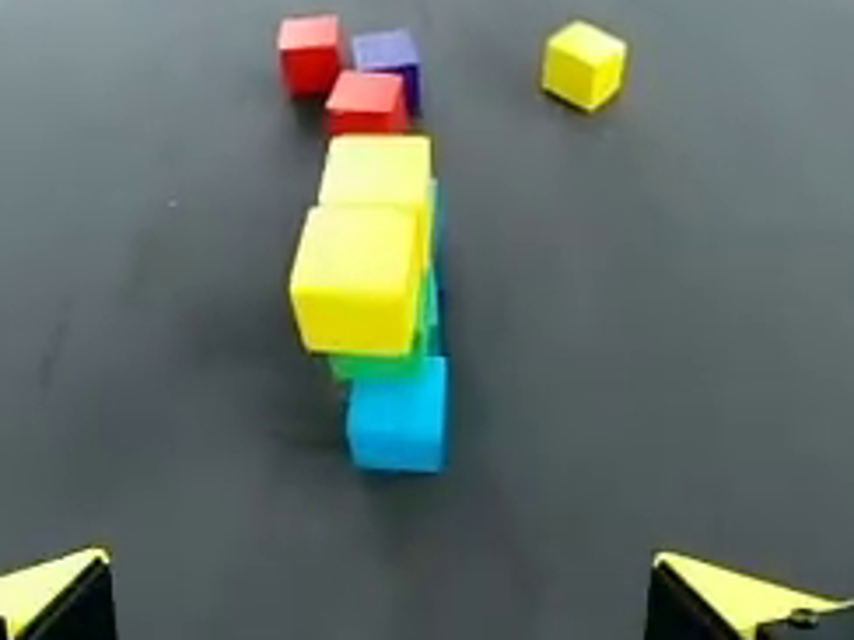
Operator: By the rule that equal-sized things look smaller with distance, which of two equal-sized objects at these positions would seem smallest, the yellow cube at (355, 281) or the purple cube at (386, 54)?
Robot: The purple cube.
Operator: Does the purple cube at (386, 54) fall short of being as close to the camera as the yellow cube at (355, 281)?
Robot: Yes.
Operator: Suppose a depth sensor read the blue cube at (393, 421) as exactly as far away as the red cube at (309, 36), and the reading for the red cube at (309, 36) was accurate. Was the reading for the blue cube at (393, 421) too low or too high?
Robot: Too high.
Operator: Suppose both were swapped for identical balls at the same spots. Which ball would appear tinier, the blue cube at (393, 421) or the red cube at (309, 36)?
Robot: The red cube.
